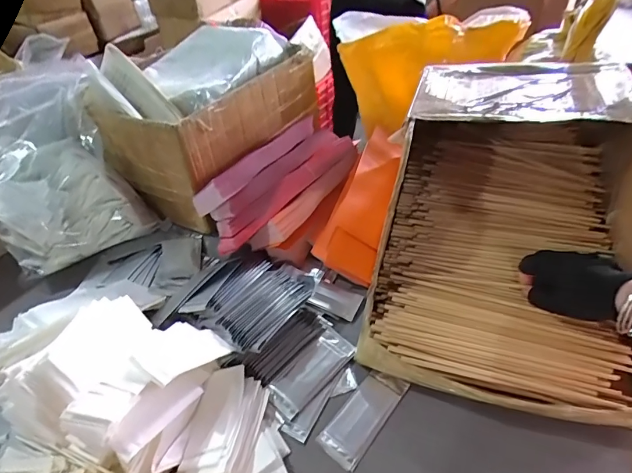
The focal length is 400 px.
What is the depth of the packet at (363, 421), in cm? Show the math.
Edges: (389, 375), (333, 459)
Actual size ≈ 11.7 cm
Apparent size = √((389 − 333)² + (459 − 375)²) = 101 px
Depth = focal length × actual size ÷ apparent size = 400 × 11.7 ÷ 101 = 46.3 cm
